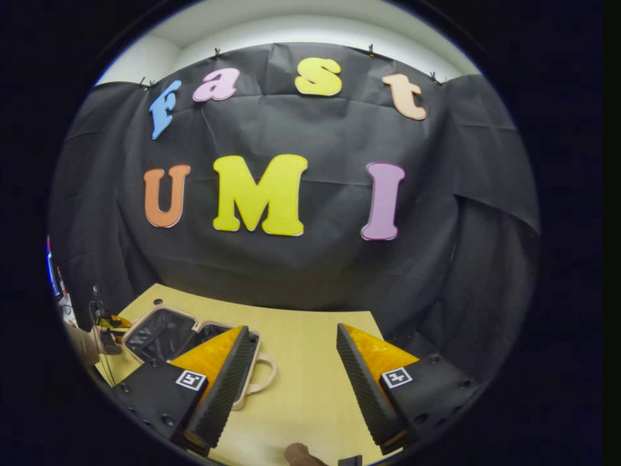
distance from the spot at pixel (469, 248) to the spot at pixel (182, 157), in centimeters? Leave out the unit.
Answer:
133.7
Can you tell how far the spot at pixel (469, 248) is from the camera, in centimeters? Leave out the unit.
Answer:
78.2
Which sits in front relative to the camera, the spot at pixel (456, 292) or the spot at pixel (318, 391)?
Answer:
spot at pixel (318, 391)
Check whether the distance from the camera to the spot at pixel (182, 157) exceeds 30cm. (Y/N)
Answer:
Y.
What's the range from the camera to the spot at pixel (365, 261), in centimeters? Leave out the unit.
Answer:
82.1
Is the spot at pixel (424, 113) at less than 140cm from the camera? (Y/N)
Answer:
Y.
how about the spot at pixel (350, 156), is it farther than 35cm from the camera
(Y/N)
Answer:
Y.
